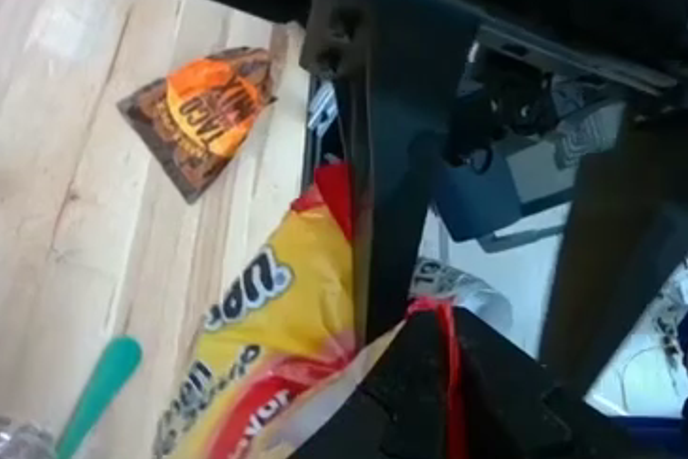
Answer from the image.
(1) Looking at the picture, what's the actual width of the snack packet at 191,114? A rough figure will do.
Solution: Close to 7 cm.
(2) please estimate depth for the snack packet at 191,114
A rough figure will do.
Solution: I'd estimate 42 cm.
